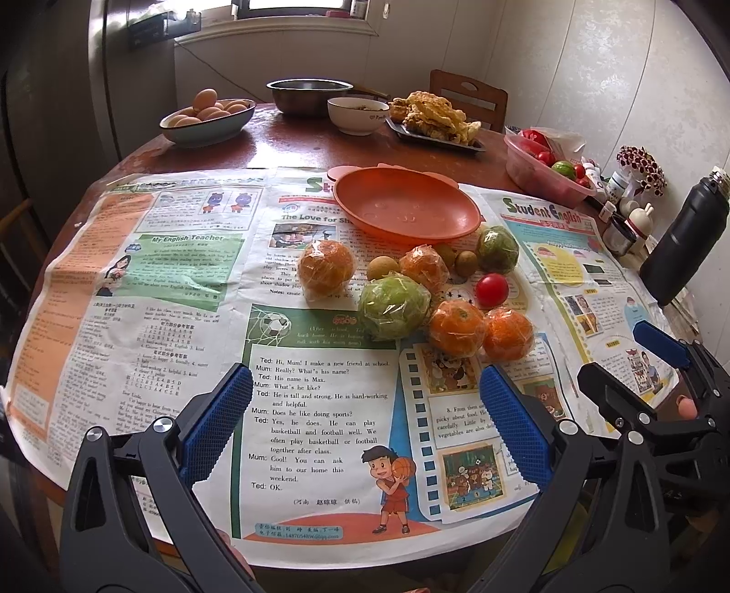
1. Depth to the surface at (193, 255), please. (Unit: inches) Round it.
9 in
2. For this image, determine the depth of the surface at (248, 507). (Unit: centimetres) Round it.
11 cm
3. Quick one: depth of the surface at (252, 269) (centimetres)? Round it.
22 cm
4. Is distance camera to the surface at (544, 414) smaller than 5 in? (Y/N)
Y
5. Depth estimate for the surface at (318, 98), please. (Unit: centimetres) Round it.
45 cm
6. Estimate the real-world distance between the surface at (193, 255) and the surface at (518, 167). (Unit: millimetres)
500 mm
